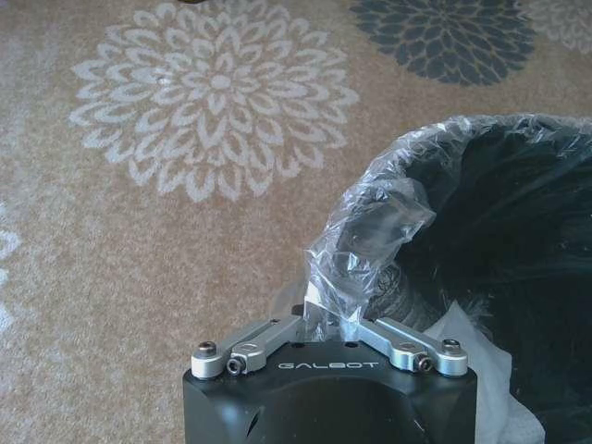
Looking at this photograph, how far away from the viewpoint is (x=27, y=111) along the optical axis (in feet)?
1.753

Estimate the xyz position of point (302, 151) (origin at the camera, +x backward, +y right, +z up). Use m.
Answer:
(-0.559, 0.006, 0.117)

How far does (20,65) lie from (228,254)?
1.508 ft

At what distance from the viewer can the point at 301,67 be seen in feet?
2.071

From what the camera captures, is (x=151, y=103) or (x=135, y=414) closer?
(x=135, y=414)

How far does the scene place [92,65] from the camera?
584 mm

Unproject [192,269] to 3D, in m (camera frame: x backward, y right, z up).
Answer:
(-0.466, -0.134, -0.054)

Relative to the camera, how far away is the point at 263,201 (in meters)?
0.517

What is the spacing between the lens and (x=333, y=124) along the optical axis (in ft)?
1.928

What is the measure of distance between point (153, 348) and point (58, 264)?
16.3 cm

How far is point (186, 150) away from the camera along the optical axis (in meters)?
0.537

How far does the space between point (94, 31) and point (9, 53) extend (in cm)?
13.1

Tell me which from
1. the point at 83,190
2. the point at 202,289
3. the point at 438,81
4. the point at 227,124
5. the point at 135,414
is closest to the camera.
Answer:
the point at 135,414

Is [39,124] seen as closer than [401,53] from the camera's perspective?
Yes

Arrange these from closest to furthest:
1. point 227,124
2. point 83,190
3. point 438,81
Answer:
point 83,190 → point 227,124 → point 438,81

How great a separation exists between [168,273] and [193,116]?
0.253 meters

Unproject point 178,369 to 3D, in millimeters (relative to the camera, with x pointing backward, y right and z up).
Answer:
(-417, -138, -163)

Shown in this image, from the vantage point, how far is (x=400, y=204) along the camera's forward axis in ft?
0.555

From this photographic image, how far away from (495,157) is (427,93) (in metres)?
0.488

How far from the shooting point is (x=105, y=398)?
0.397 metres

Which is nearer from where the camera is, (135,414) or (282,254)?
(135,414)

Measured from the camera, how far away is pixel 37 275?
442mm

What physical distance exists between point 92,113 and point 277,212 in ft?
1.055
